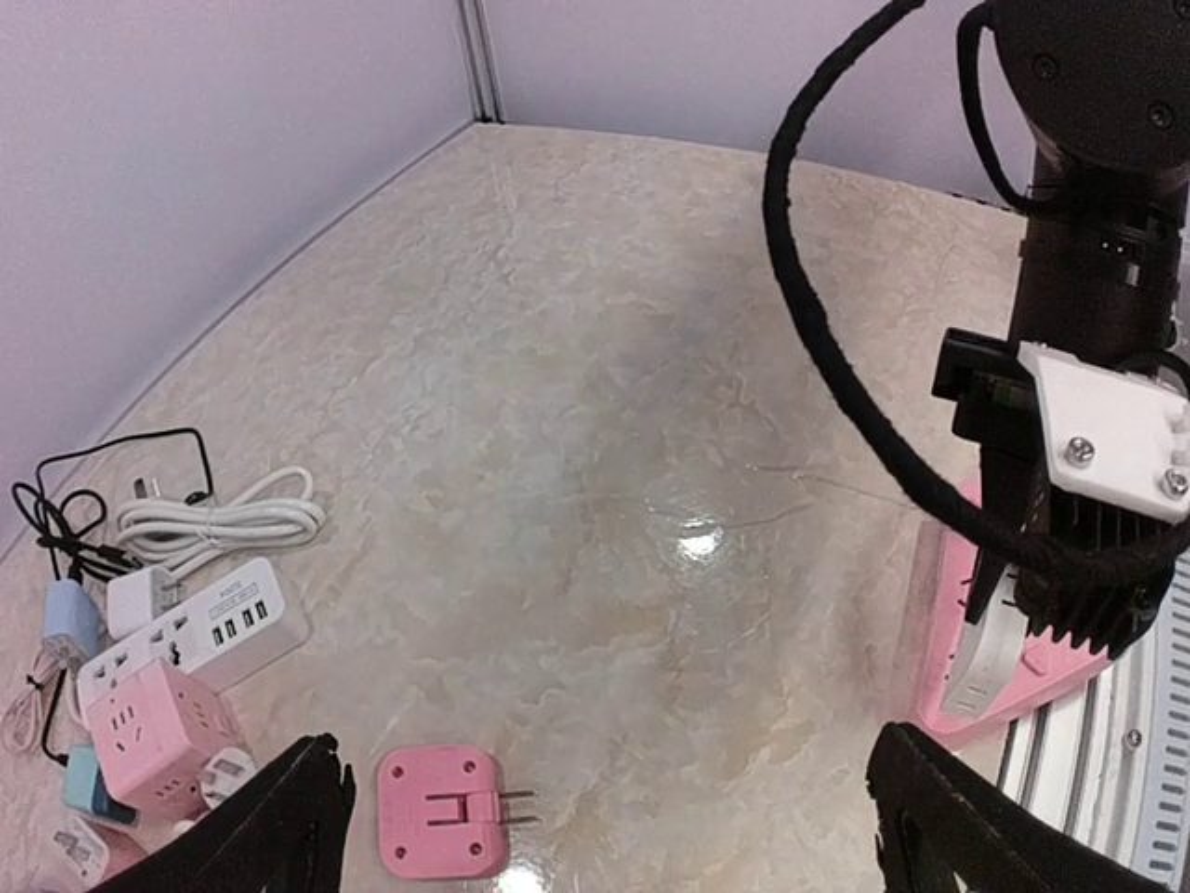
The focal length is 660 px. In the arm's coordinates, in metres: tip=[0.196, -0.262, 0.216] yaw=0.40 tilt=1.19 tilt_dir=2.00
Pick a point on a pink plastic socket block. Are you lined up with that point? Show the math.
Pink plastic socket block: at (158, 724)
Where the gripper would land if lowered vertically: (646, 874)
Offset right in the image ≈ -0.230 m
Offset up in the image ≈ 0.045 m
Image right, in the arm's axes = (cos(yaw), sin(yaw)) = (cos(0.40), sin(0.40)) = (0.921, 0.389)
Image up, in the arm's axes = (-sin(yaw), cos(yaw)) = (-0.389, 0.921)
Move = offset right · image right + offset up · image up = -0.230 · (0.921, 0.389) + 0.045 · (-0.389, 0.921) = (-0.229, -0.048) m
Target = tip + move = (0.196, -0.262) + (-0.229, -0.048) = (-0.033, -0.310) m
Distance to move = √((-0.229)² + (-0.048)²) = 0.234 m
Lined up (within 0.02 m)? 0.234 ≥ 0.02, so no
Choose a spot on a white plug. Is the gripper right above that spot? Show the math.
White plug: at (142, 594)
Where the gripper would land if lowered vertically: (646, 874)
Offset right in the image ≈ -0.299 m
Offset up in the image ≈ 0.134 m
Image right, in the arm's axes = (cos(yaw), sin(yaw)) = (cos(0.40), sin(0.40)) = (0.921, 0.389)
Image up, in the arm's axes = (-sin(yaw), cos(yaw)) = (-0.389, 0.921)
Move = offset right · image right + offset up · image up = -0.299 · (0.921, 0.389) + 0.134 · (-0.389, 0.921) = (-0.328, 0.007) m
Target = tip + move = (0.196, -0.262) + (-0.328, 0.007) = (-0.132, -0.255) m
Distance to move = √((-0.328)² + 0.007²) = 0.328 m
Lined up (within 0.02 m)? 0.328 ≥ 0.02, so no
